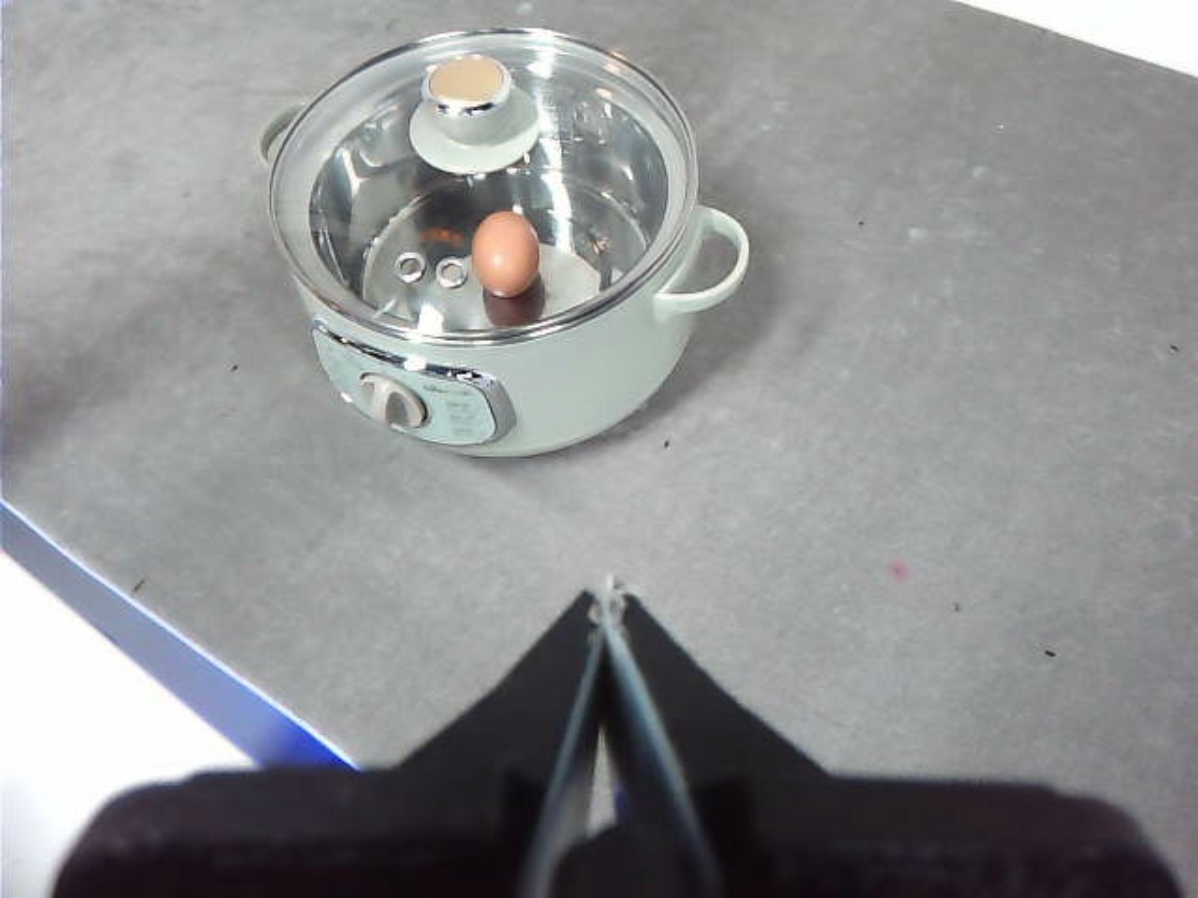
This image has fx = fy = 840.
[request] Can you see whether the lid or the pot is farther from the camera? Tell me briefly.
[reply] My answer is the lid.
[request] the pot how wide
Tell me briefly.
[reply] It measures about 24.2 centimeters.
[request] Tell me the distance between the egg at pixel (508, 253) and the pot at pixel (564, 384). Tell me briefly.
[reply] Just about 9.8 centimeters.
